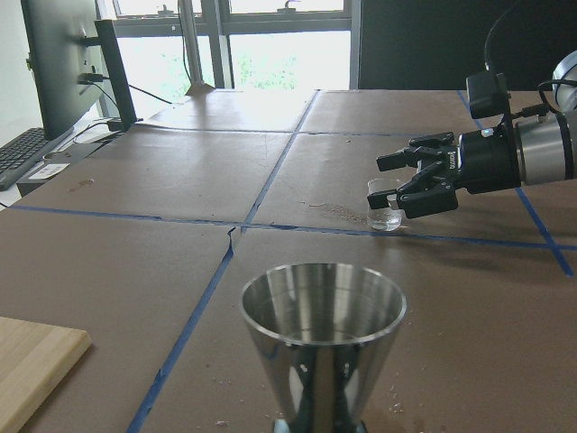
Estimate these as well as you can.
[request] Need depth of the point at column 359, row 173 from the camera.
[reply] 73.3cm.
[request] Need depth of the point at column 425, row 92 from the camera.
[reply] 120.1cm.
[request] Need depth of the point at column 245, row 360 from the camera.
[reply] 38.7cm.
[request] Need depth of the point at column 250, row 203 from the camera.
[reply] 65.6cm.
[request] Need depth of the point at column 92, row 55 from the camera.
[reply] 106.0cm.
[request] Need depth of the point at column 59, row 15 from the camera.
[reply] 85.9cm.
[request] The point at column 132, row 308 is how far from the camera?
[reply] 45.4cm.
